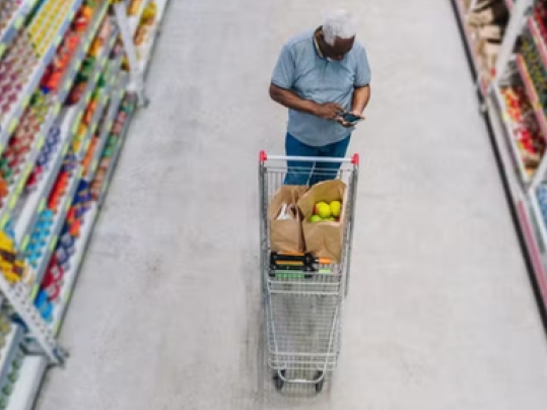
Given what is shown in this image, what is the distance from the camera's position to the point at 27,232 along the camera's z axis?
3192 mm

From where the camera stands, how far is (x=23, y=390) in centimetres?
315

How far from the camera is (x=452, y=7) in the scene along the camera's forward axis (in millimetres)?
6247

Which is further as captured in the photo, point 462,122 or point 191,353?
point 462,122

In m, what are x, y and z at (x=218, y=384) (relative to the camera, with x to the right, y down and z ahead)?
(-0.31, 1.03, 3.29)

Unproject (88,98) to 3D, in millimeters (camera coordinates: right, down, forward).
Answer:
(-1275, -734, 4000)

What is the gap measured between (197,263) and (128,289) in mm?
473

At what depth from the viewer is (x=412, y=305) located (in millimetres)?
3625

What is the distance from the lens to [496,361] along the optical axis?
3367 mm

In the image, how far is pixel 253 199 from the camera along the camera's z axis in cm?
427

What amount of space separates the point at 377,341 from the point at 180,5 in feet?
14.5

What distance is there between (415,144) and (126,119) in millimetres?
2407

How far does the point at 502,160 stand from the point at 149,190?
2.74m

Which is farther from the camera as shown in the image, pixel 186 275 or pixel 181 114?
pixel 181 114

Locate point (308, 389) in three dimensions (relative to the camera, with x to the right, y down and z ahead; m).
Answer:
(0.20, 1.05, 3.24)

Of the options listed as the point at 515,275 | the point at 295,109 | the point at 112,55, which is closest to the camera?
the point at 295,109

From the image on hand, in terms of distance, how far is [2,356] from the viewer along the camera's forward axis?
9.86 ft

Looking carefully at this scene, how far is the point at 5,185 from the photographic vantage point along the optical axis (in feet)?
9.94

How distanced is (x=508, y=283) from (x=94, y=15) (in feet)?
11.1

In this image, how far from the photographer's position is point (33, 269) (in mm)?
3244

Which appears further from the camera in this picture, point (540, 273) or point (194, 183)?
point (194, 183)

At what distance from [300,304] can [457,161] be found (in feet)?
7.05

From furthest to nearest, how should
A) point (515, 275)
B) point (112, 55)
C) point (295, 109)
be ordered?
point (112, 55) > point (515, 275) > point (295, 109)
